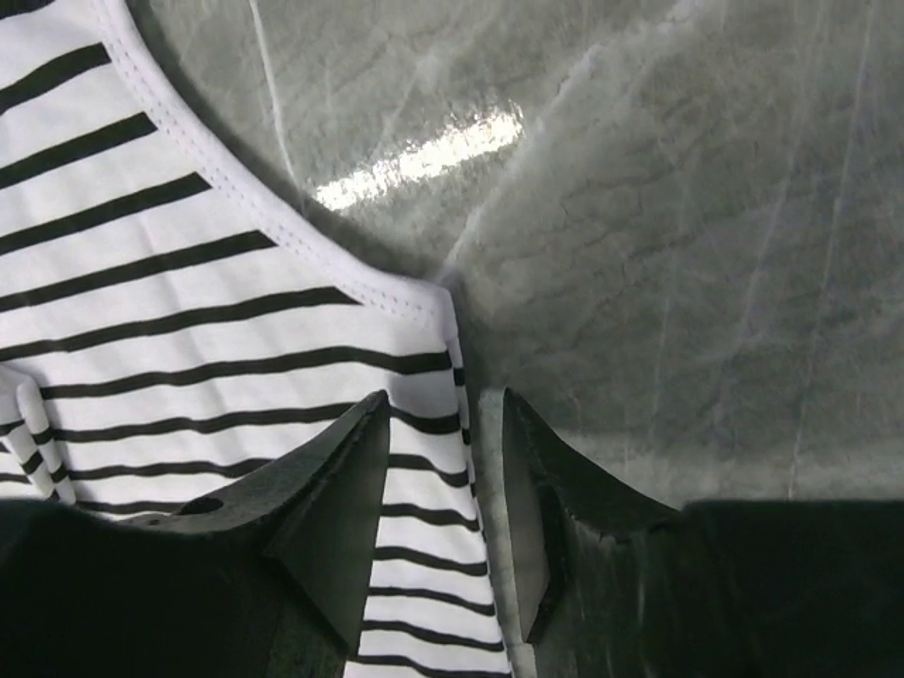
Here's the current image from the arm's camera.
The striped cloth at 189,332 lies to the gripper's left.
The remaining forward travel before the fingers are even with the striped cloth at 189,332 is 32 mm.
